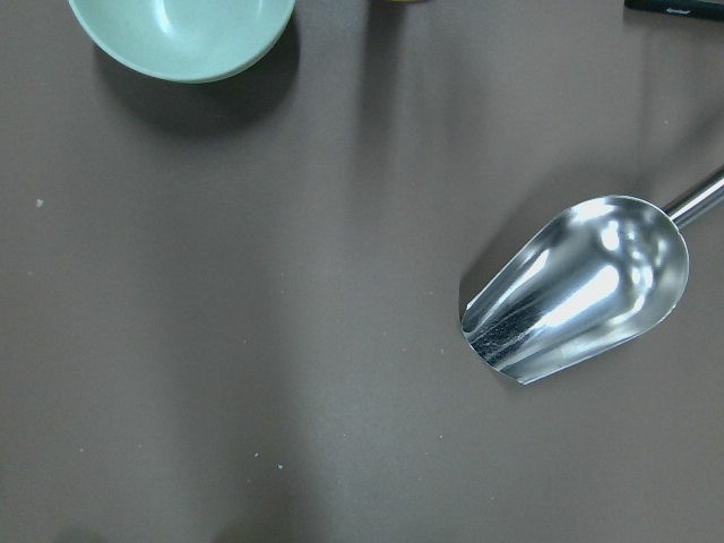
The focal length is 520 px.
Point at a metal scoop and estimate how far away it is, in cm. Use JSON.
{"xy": [602, 274], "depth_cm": 35.2}
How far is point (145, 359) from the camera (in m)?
0.369
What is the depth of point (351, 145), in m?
0.363
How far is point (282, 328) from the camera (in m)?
0.371
